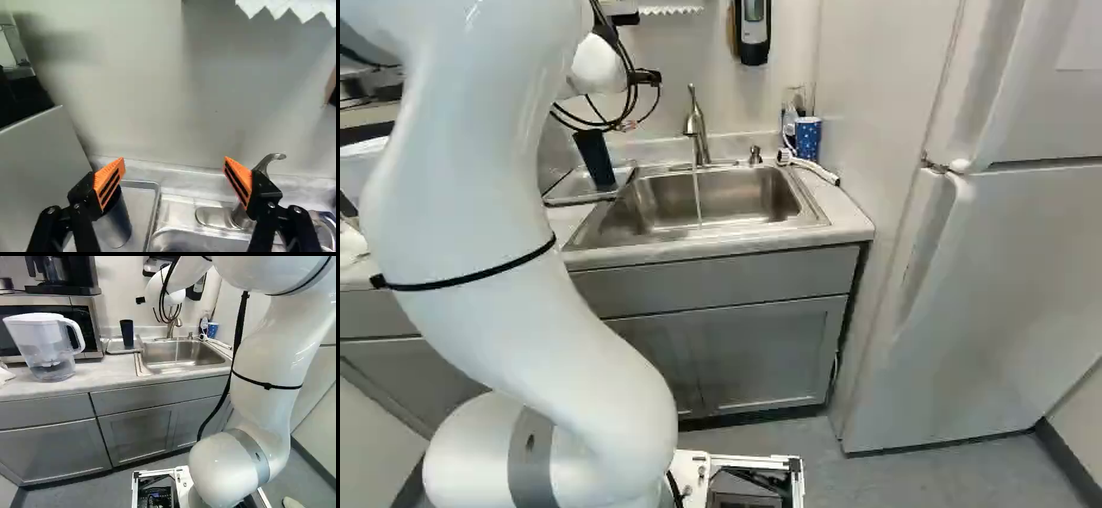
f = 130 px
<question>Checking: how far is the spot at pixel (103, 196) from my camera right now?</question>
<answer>About 5.1 inches</answer>
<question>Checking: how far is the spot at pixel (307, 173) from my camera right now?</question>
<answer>About 15.3 inches</answer>
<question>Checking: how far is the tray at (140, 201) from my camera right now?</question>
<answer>About 16.6 inches</answer>
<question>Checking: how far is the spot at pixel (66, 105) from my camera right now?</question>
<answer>About 15.2 inches</answer>
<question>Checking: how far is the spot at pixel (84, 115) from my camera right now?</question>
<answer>About 15.7 inches</answer>
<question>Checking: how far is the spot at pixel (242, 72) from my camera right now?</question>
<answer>About 10.9 inches</answer>
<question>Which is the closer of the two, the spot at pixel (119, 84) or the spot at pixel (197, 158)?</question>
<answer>The spot at pixel (119, 84)</answer>
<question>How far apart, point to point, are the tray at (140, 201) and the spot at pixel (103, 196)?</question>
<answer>About 13.4 inches</answer>
